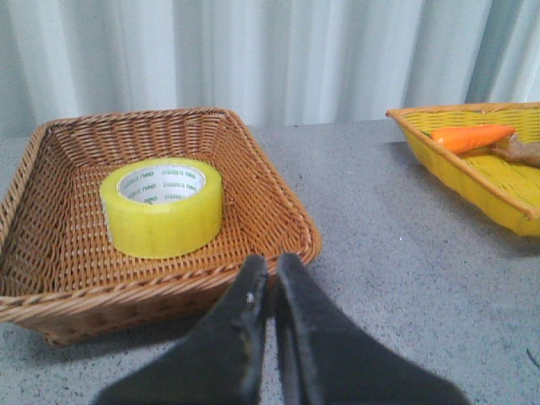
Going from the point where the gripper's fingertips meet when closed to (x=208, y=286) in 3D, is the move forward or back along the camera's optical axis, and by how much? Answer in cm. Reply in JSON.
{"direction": "forward", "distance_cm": 15.7}

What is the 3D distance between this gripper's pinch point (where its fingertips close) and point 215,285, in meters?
0.165

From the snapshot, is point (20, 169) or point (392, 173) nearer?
point (20, 169)

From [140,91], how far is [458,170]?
1.573 feet

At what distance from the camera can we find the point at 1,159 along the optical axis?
1.758 feet

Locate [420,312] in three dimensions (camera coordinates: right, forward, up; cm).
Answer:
(12.4, 34.6, -10.5)

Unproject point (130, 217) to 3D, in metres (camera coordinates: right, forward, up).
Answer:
(-0.118, 0.350, -0.026)

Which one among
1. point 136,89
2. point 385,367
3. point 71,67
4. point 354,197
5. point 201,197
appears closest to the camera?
point 385,367

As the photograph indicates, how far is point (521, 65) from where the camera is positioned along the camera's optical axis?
2.601 ft

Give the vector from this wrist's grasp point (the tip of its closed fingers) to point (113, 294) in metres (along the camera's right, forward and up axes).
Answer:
(-0.096, 0.140, -0.033)

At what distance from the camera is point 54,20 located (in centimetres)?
57.6

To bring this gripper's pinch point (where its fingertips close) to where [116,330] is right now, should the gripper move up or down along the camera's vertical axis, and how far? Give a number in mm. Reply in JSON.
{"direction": "down", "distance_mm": 73}

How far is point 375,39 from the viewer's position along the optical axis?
2.357 ft

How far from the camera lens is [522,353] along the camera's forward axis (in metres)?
0.315

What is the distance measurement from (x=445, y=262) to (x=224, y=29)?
476 millimetres

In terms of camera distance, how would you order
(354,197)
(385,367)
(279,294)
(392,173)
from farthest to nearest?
(392,173) > (354,197) > (279,294) > (385,367)

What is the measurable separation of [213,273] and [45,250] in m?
0.169

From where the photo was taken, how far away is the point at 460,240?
433 millimetres

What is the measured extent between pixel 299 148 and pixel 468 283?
30.8 centimetres

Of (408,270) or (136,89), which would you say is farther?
(136,89)

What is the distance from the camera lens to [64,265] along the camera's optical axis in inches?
13.96

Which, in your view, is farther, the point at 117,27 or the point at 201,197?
the point at 117,27

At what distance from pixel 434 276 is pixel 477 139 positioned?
275 mm

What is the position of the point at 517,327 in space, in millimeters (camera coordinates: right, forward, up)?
(198, 336, -114)

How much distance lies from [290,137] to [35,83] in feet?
1.271

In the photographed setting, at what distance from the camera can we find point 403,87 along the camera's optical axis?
29.91 inches

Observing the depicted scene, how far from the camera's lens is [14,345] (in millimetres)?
298
